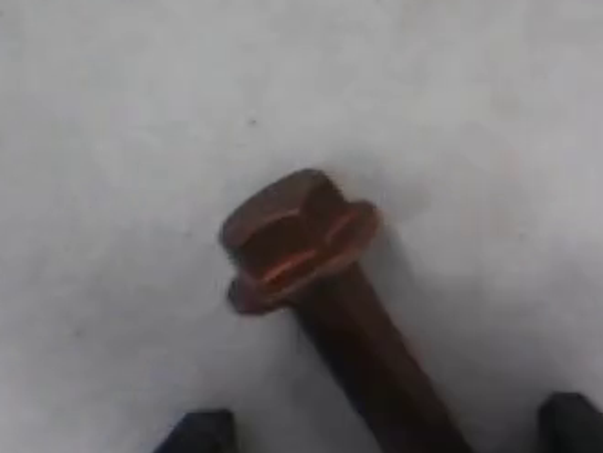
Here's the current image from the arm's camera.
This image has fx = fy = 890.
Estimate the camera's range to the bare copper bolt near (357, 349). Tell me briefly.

108 mm.

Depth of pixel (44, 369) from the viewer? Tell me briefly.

119 mm.

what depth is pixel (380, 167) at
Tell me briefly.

109 mm from the camera.

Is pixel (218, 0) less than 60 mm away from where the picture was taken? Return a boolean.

false

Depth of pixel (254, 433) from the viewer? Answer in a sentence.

Pixel (254, 433) sits about 120 mm away.

